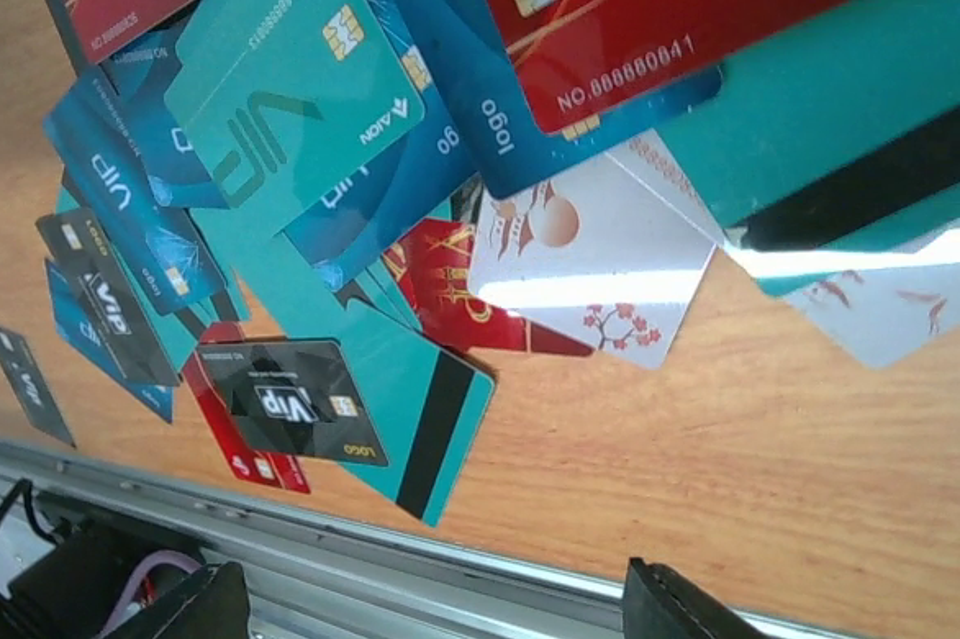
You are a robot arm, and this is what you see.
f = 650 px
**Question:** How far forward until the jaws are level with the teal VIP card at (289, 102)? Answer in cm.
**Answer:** Approximately 11.4 centimeters.

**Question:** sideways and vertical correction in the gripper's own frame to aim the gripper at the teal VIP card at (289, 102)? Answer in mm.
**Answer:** The gripper should go 40 millimeters to the left and 61 millimeters up.

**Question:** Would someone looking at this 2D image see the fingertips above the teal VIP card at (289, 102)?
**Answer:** No.

